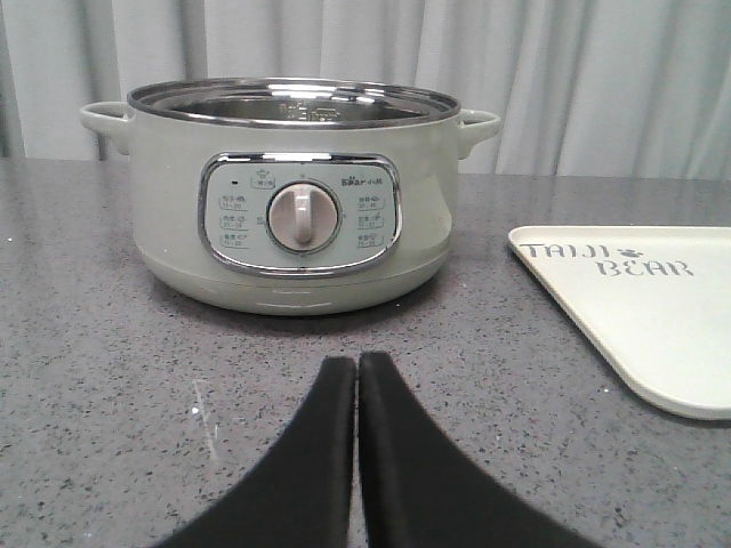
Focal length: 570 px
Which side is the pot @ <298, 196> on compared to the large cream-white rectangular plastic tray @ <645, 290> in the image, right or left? left
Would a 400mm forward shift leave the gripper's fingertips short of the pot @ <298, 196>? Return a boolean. false
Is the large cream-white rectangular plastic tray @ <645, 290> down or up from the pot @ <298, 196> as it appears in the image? down
